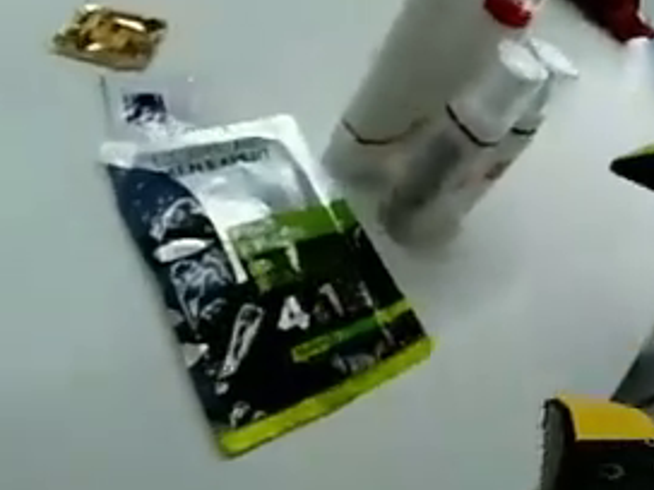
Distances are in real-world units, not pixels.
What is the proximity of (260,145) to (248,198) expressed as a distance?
4.1 centimetres

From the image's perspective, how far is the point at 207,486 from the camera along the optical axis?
0.18 meters

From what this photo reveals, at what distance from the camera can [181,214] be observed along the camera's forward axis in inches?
9.16

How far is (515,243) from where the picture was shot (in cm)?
33.2

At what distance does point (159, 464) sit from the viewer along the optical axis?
17.2 centimetres

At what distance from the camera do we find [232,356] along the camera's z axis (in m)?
0.21

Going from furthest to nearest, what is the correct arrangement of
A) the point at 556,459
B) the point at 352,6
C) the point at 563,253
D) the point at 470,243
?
the point at 352,6
the point at 563,253
the point at 470,243
the point at 556,459

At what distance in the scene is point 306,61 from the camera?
35.1cm

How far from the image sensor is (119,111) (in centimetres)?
25.4

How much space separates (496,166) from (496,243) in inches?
2.74

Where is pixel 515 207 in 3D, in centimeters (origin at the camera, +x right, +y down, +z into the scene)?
(14.0, -2.4, 35.6)

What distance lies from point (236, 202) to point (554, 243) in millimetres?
239

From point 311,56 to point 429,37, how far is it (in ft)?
0.51

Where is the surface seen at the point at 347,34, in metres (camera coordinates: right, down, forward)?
(0.021, -0.173, 0.397)

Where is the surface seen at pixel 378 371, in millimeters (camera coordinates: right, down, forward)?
(25, 59, 234)

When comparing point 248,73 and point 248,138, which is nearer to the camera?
point 248,138

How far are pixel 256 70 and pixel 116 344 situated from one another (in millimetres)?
208

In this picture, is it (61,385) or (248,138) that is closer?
(61,385)

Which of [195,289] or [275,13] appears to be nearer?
[195,289]

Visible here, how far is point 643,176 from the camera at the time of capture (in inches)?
10.46

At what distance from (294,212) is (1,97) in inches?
6.82

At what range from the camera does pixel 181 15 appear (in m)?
0.33

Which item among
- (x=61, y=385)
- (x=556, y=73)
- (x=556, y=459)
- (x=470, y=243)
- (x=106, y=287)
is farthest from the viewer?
(x=470, y=243)
